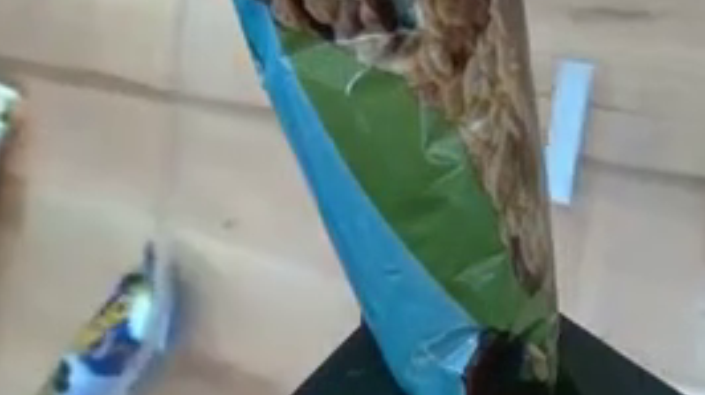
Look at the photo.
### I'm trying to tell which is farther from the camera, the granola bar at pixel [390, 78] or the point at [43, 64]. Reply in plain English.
Between the granola bar at pixel [390, 78] and the point at [43, 64], the object deeper in the scene is the point at [43, 64].

